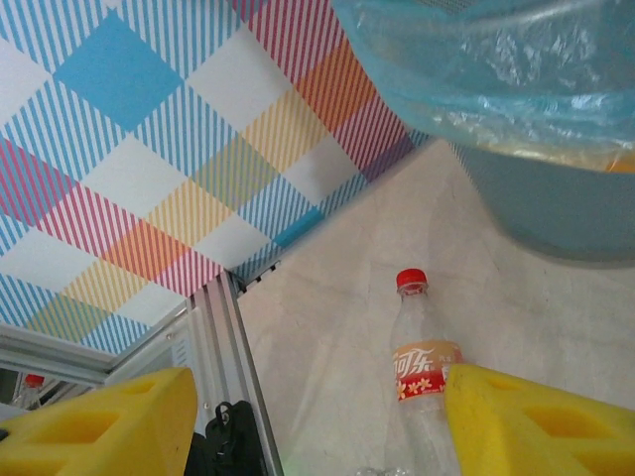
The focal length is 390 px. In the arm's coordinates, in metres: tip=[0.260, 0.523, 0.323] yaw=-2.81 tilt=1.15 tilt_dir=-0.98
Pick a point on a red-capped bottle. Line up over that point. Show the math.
Red-capped bottle: at (422, 368)
Where the gripper would land: below the picture
Error right in the picture ≈ -0.042 m
Error up in the picture ≈ 0.076 m
Picture right, in the arm's axes = (cos(yaw), sin(yaw)) = (cos(-2.81), sin(-2.81)) = (-0.946, -0.326)
Picture up, in the arm's axes = (-sin(yaw), cos(yaw)) = (0.326, -0.946)
Move = error right · picture right + error up · picture up = -0.042 · (-0.946, -0.326) + 0.076 · (0.326, -0.946) = (0.065, -0.058) m
Target = tip + move = (0.260, 0.523) + (0.065, -0.058) = (0.325, 0.465) m
Distance to move = √(0.065² + (-0.058)²) = 0.087 m
Already lined up (within 0.02 m)? 0.087 ≥ 0.02, so no
